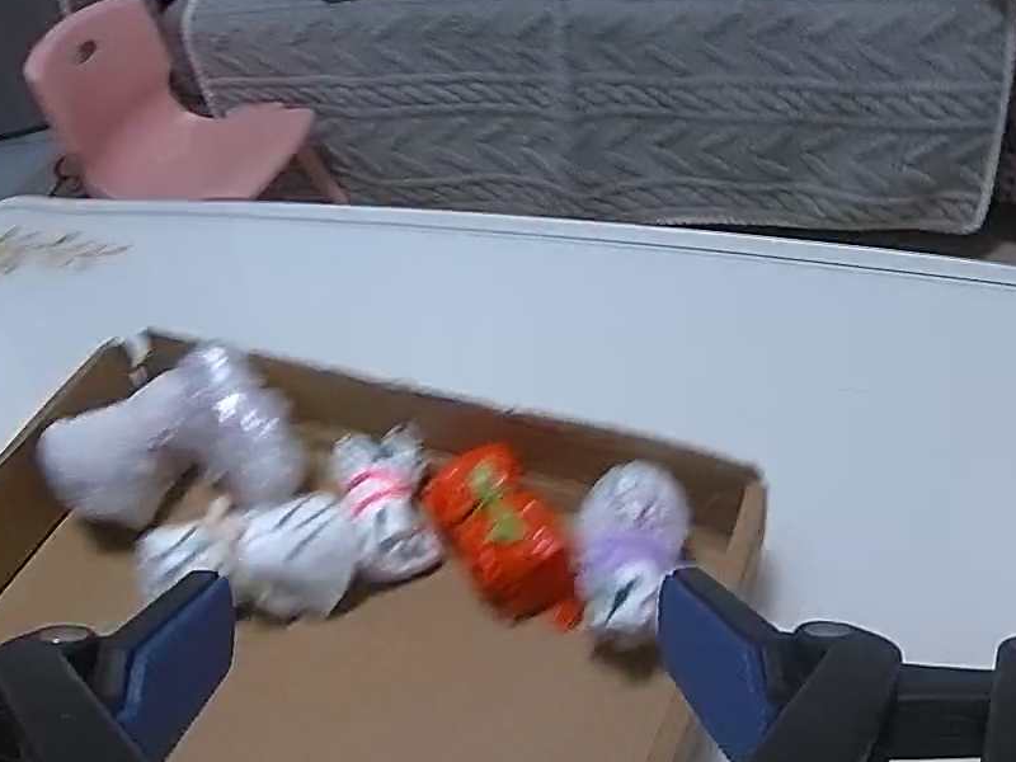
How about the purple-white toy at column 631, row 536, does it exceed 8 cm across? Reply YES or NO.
NO.
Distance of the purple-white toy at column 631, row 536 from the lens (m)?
The depth is 0.299 m.
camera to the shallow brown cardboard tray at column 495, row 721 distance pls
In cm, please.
The depth is 30.1 cm.
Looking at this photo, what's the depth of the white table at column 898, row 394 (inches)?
Its depth is about 15.1 in.
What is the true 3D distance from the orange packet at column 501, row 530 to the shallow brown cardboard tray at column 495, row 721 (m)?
My estimate is 0.067 m.
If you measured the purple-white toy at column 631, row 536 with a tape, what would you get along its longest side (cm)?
6.2 cm, roughly.
